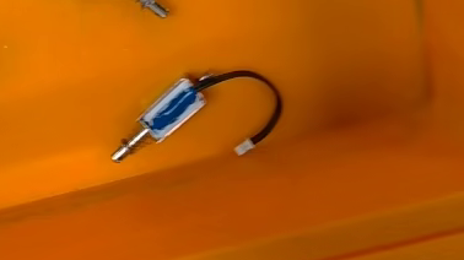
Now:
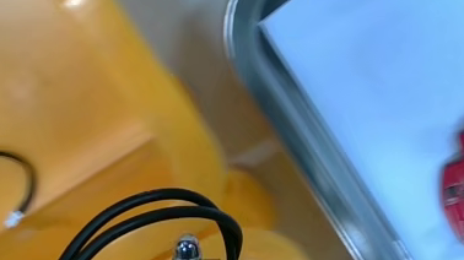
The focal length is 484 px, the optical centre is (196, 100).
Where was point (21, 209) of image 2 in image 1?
[250, 139]
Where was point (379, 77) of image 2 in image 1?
out of view
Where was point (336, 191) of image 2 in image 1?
out of view
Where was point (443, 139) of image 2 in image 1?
out of view
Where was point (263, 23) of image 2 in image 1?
out of view
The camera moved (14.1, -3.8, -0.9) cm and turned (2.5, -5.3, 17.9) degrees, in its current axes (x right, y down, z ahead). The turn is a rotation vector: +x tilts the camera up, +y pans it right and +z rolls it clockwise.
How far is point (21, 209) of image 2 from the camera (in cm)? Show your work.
Match in image 1: (250, 139)
Lens distortion: small
Without the rotation = (250, 139) rotated by (-2.5, 5.3, -17.9) degrees = (308, 135)
Parallax in x = 308 - 21 = 287 px
Pixels from centre = 308 - 196 = 112 px
Depth = (focal length · move right - pixels from centre · move ahead) / parallax = (484 · 14.1 - 112 · (-0.9)) / 287 = (6824.4 - (-100.8)) / 287 = 6925.2 / 287 = 24.1 cm
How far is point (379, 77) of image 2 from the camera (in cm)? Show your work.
Match in image 1: out of view, so can't triangulate
Depth by eye ≈ 22.7 cm
